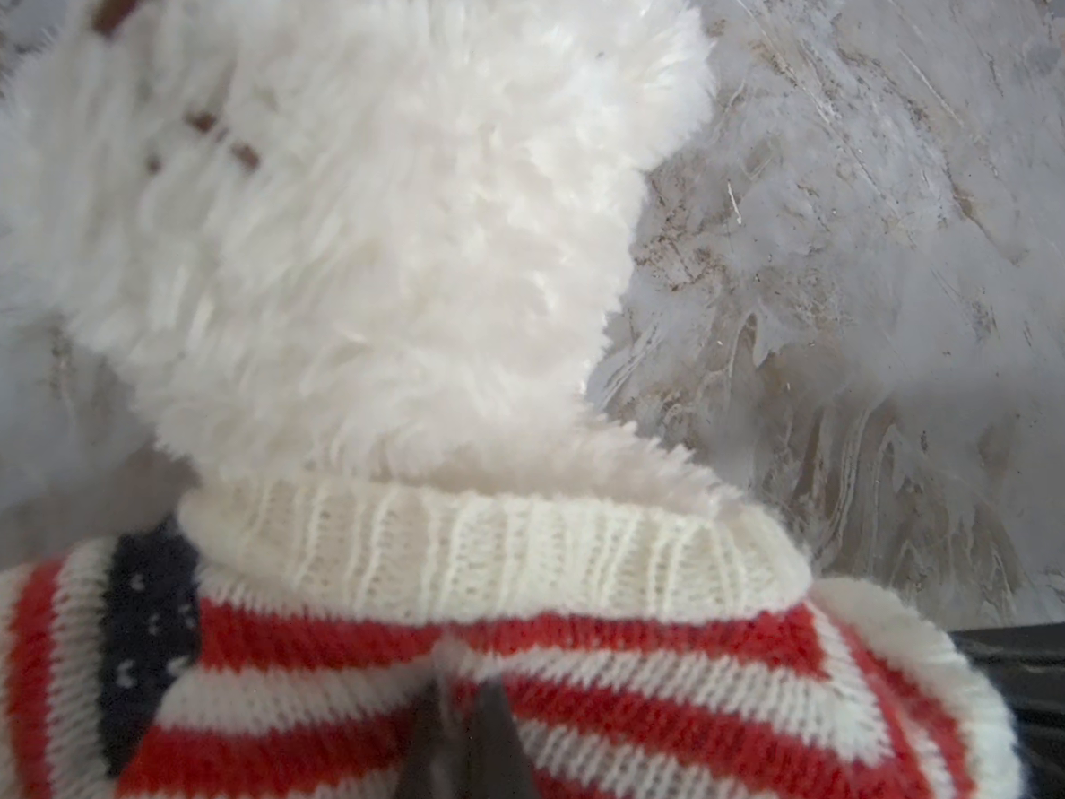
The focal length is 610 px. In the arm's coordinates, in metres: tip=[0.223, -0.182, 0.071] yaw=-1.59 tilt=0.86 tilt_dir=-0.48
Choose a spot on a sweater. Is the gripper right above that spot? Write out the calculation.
Sweater: at (636, 703)
Going straight down, the gripper lands at: (335, 666)
Offset right in the picture ≈ 0.016 m
Offset up in the picture ≈ 0.005 m (measured parallel to the ground, though from here the point appears below the landing spot)
Picture right, in the arm's axes = (cos(yaw), sin(yaw)) = (cos(-1.59), sin(-1.59)) = (-0.019, -1.000)
Picture up, in the arm's axes = (-sin(yaw), cos(yaw)) = (1.000, -0.019)
Move = offset right × picture right + offset up × picture up = 0.016 × (-0.019, -1.000) + 0.005 × (1.000, -0.019) = (0.005, -0.016) m
Goal = tip + move = (0.223, -0.182) + (0.005, -0.016) = (0.228, -0.198) m
Distance to move = √(0.005² + (-0.016)²) = 0.017 m
Lined up (within 0.02 m)? 0.017 < 0.02, so yes
